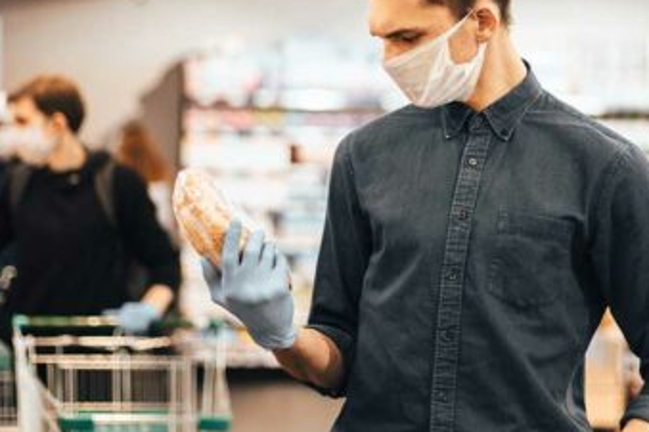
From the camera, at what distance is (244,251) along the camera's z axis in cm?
232

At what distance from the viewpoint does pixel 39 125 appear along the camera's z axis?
5.43 metres

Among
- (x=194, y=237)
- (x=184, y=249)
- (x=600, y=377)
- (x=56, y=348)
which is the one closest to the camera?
(x=194, y=237)

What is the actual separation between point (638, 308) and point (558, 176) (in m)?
0.22

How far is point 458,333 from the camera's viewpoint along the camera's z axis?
2481 mm

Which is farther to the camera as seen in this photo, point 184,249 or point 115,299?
point 184,249

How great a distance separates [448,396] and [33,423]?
2.29m

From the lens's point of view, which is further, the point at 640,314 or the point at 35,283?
the point at 35,283

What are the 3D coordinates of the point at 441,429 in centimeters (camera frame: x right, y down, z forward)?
(17, 30, 248)

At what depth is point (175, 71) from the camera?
14674 millimetres

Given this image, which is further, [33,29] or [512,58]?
[33,29]

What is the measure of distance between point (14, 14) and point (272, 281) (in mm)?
12654

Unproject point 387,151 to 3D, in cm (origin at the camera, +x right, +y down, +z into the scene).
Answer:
(9, -10, 262)

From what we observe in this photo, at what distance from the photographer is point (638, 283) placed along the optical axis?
2.44 meters

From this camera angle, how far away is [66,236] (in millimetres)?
5445

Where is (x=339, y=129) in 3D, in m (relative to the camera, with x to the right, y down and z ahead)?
(0.12, -0.70, 14.07)

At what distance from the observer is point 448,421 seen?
8.15 ft

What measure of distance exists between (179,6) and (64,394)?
9.69m

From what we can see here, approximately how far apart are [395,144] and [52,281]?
3.01 m

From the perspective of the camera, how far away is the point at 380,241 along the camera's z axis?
8.44 ft

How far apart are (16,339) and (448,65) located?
96.3 inches

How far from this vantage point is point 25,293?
5512mm

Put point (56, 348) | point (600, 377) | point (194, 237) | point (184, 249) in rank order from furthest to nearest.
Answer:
point (184, 249)
point (600, 377)
point (56, 348)
point (194, 237)
